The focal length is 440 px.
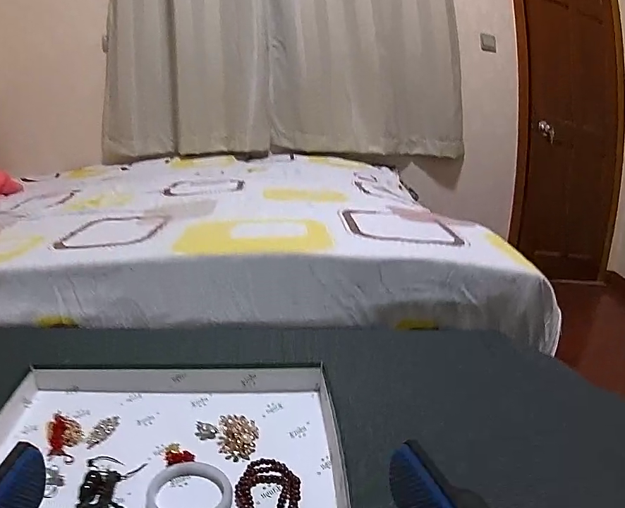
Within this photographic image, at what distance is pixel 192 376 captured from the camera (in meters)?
0.417

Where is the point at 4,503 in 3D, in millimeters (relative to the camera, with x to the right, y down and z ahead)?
(-66, 54, 66)

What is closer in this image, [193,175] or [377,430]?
[377,430]

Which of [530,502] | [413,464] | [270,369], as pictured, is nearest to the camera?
[413,464]

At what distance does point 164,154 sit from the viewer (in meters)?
1.898

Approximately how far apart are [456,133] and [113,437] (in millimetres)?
1966

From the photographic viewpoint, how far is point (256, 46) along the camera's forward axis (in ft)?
5.660

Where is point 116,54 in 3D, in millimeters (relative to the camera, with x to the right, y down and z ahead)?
(-830, -954, 1702)

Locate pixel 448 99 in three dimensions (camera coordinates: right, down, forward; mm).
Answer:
(659, -727, 1882)

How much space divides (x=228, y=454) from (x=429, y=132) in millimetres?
1852

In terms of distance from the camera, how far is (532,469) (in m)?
0.336

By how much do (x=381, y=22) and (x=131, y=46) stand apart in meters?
1.108

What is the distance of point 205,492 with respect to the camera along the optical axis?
0.979 feet

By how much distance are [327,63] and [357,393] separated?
1.655 metres

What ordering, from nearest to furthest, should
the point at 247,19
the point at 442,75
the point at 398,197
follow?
the point at 398,197 < the point at 247,19 < the point at 442,75

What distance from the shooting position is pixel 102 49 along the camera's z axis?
1.758 metres

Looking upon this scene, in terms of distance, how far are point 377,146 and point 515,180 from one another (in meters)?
0.789

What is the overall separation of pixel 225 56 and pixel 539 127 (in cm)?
155.3

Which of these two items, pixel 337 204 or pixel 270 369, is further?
pixel 337 204

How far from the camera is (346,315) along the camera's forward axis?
2.082ft

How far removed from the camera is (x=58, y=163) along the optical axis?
6.222 feet

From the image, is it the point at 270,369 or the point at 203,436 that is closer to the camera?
the point at 203,436

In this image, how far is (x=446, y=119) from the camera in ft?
6.271
